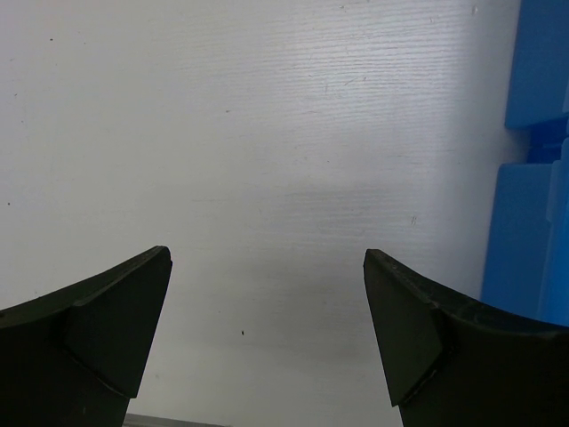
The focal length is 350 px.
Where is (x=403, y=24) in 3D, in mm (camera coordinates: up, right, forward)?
(139, 91, 250)

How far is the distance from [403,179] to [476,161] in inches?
2.09

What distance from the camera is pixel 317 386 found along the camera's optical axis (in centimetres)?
31.0

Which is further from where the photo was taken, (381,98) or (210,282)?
(210,282)

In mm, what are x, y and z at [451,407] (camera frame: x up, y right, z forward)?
(-42, 38, 76)

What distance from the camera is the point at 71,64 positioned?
31.0 centimetres

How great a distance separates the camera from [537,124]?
7.73 inches

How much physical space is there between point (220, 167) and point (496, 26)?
227 millimetres

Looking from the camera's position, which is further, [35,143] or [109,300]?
[35,143]

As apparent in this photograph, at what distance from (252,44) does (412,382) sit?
0.26m

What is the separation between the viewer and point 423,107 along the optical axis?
0.839ft

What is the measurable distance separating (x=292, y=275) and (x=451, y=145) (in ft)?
0.52

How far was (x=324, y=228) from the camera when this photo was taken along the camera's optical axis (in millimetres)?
286

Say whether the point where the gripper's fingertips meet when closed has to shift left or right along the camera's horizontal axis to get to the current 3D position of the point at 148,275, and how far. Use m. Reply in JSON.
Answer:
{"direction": "left", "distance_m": 0.042}

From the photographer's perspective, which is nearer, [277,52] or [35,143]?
[277,52]

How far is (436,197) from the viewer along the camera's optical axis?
10.39 inches

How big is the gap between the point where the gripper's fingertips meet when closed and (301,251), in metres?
0.15

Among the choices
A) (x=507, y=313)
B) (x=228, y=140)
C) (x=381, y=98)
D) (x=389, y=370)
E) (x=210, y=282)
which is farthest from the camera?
(x=210, y=282)

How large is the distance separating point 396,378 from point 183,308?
25.4cm

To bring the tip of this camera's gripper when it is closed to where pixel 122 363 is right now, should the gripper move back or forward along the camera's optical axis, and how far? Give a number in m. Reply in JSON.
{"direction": "back", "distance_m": 0.043}

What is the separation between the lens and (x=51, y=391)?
0.243 feet

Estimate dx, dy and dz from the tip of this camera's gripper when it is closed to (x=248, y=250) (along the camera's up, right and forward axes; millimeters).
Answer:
(-12, -20, 153)

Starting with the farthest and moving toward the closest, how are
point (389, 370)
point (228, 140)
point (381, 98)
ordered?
point (228, 140)
point (381, 98)
point (389, 370)

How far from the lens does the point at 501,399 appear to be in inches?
2.41

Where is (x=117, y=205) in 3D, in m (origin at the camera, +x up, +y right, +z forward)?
(0.011, -0.149, 0.323)

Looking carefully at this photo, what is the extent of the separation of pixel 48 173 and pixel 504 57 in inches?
15.64

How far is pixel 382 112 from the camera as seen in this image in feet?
0.86
